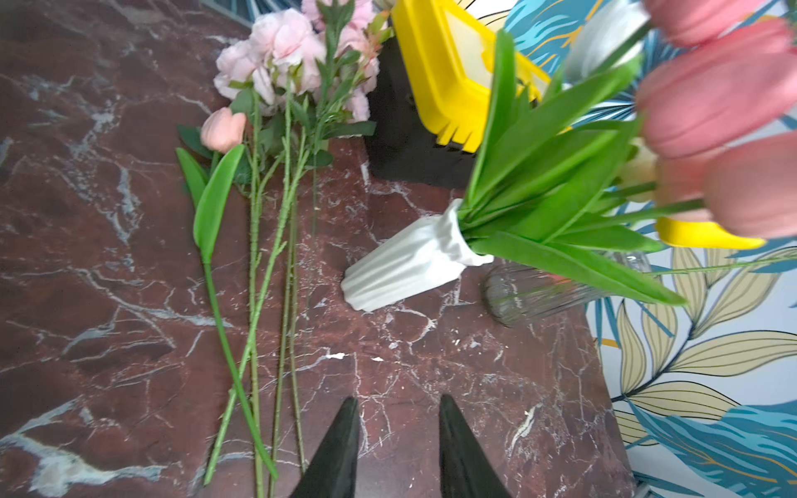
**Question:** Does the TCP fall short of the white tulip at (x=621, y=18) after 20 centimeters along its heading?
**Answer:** Nope.

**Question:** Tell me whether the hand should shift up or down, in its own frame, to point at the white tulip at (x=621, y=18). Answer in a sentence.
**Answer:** In gripper coordinates, the vertical direction toward the white tulip at (x=621, y=18) is up.

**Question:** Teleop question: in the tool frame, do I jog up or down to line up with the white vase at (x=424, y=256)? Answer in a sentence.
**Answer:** For pointing at the white vase at (x=424, y=256), the required vertical shift in gripper coordinates is down.

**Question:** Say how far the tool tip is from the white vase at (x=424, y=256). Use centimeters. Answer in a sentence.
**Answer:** The Euclidean distance from the gripper fingertips to the white vase at (x=424, y=256) is 14.4 centimeters.

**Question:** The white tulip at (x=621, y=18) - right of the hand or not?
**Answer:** Yep.

